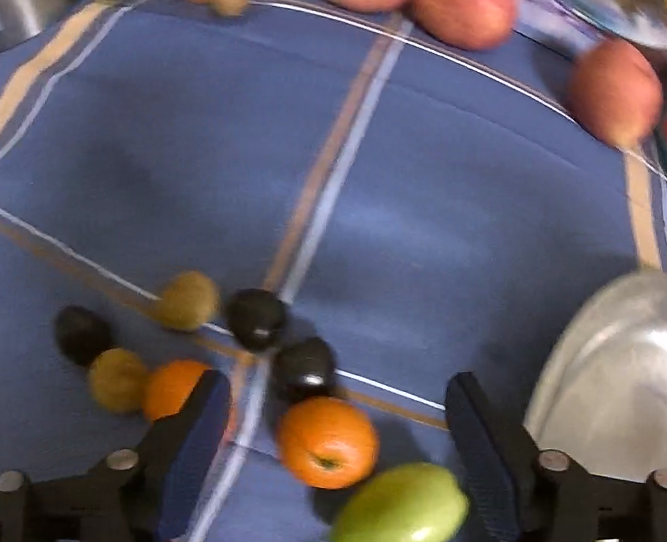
Tell me the distance from the viewpoint to the steel bowl at [645, 387]. Measure in millimetres.

191 millimeters.

Which object lies further away from the lens, the green fruit at [398, 514] or pixel [603, 299]?

Pixel [603, 299].

How much distance separates the camera from pixel [160, 260] in millimetres?

180 millimeters.

